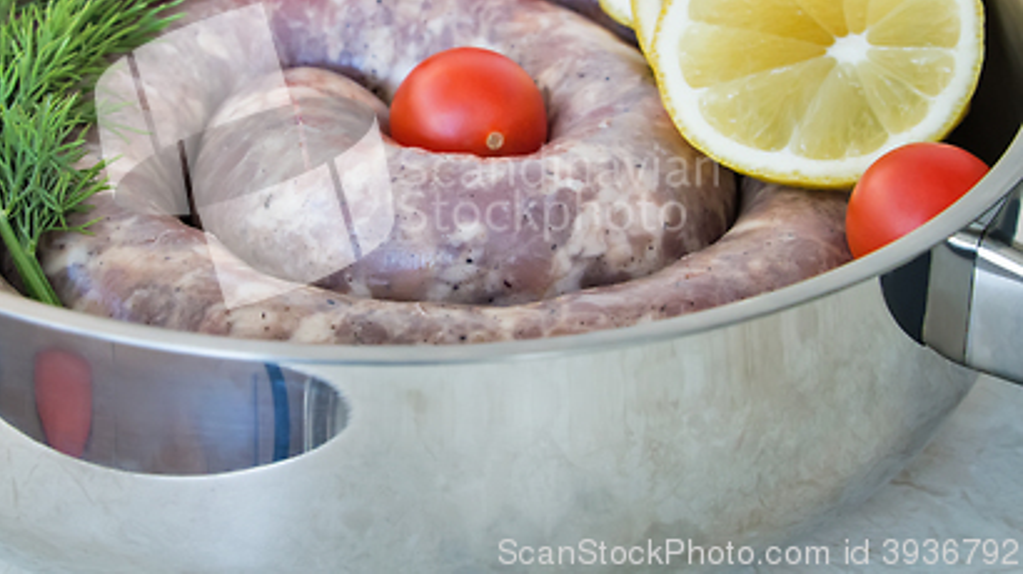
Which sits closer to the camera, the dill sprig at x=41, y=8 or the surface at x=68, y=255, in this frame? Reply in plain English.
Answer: The closer one is the surface at x=68, y=255.
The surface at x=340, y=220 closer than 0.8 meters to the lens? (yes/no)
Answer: Yes.
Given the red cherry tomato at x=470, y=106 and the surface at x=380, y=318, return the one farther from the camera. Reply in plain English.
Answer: The red cherry tomato at x=470, y=106 sits farther back.
